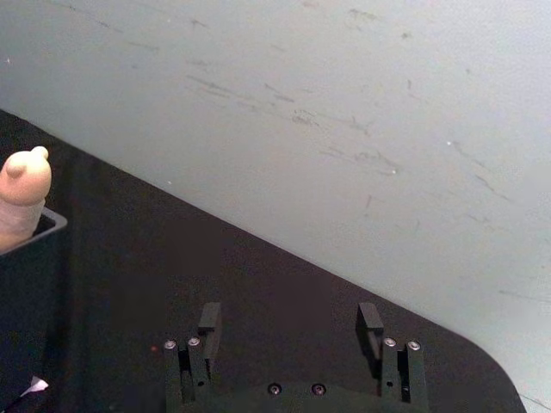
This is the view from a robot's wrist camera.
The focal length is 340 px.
Given the spot at pixel x=300, y=18 and the spot at pixel x=95, y=63, return the one closer to the camera. The spot at pixel x=300, y=18
In the actual world, the spot at pixel x=393, y=216 is how far from the spot at pixel x=300, y=18 (cm)? Round it. Approx. 24 centimeters
closest to cam between the spot at pixel x=183, y=64 and the spot at pixel x=520, y=191? The spot at pixel x=520, y=191
What distance is the spot at pixel x=36, y=375 from the camera at (cm)? Round it. Approx. 21 centimeters
